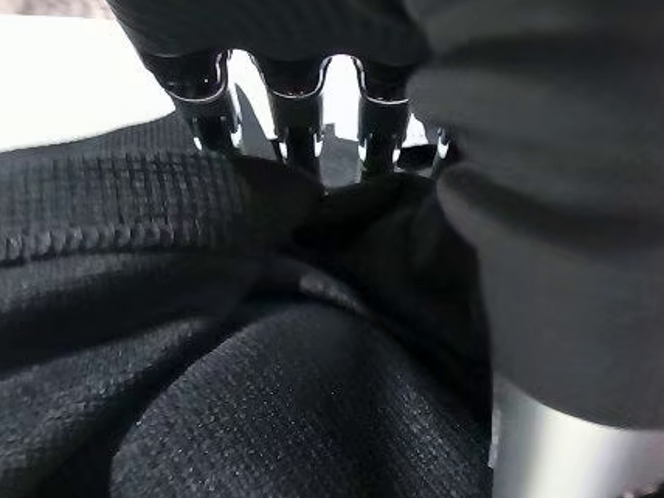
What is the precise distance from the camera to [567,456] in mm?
58

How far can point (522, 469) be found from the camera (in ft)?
0.20

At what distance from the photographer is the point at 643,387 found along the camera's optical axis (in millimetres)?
53

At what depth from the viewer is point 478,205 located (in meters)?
0.06

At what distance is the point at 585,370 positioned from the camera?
0.176 ft

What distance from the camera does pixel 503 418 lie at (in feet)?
0.21

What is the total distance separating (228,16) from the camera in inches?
2.89

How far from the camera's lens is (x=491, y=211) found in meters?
0.06

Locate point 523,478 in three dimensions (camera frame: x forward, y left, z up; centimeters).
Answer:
(6.2, -2.6, -3.1)

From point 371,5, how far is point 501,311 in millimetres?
40

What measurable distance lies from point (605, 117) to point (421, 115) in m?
0.02

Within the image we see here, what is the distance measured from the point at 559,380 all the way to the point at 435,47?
41 mm

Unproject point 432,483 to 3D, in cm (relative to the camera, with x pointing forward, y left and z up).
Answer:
(7.1, -1.6, -3.6)

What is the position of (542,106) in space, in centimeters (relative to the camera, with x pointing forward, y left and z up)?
(5.0, -2.1, 1.4)

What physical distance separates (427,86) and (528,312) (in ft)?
0.10

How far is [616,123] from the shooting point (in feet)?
0.15

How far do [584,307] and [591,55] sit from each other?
0.079 feet
